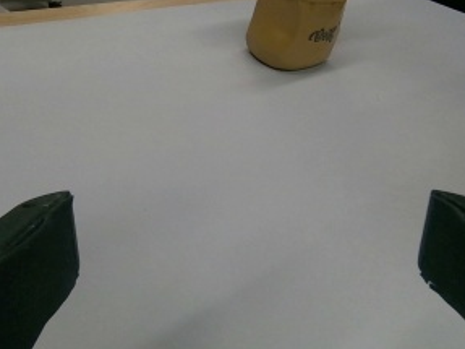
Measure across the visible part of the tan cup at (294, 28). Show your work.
Real span: about 7.8 cm
Edge pixels: (248, 28), (337, 28)
Span in pixels = 337 - 248 = 89 px
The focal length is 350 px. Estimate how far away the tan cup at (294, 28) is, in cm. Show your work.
Distance from the camera = focal length * real span / span in pixels = 350 * 7.8 / 89 = 30.7 cm
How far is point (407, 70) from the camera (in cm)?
35.2
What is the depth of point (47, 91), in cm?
25.7
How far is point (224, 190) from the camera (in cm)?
20.2
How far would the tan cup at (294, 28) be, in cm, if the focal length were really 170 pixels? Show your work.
Distance from the camera = focal length * real span / span in pixels = 170 * 7.8 / 89 = 14.9 cm
